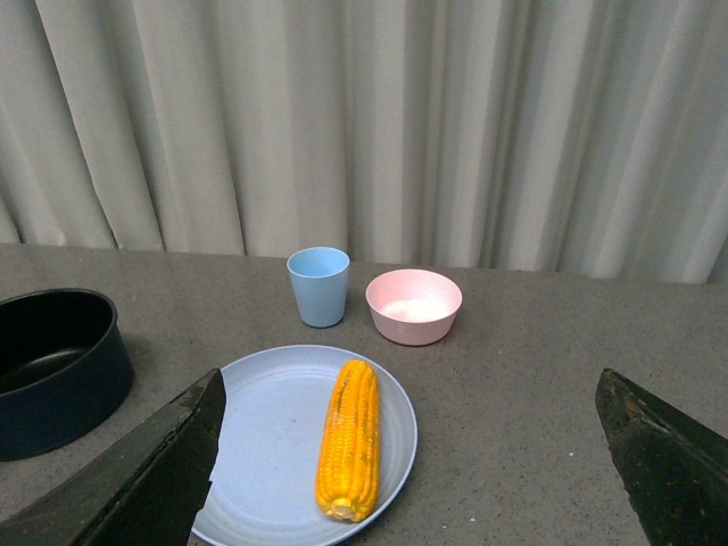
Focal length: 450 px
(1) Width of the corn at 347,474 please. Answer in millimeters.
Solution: 47 millimeters.
